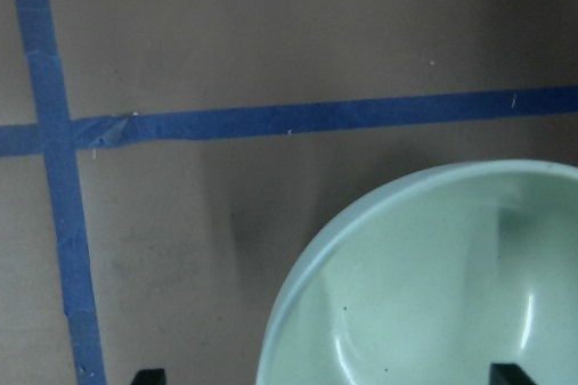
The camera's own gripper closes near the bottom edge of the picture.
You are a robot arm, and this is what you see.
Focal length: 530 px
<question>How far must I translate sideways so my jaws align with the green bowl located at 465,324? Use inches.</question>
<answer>2.3 in right or so.</answer>
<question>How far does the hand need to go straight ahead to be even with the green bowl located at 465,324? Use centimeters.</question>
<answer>4.6 cm from the fingertips.</answer>
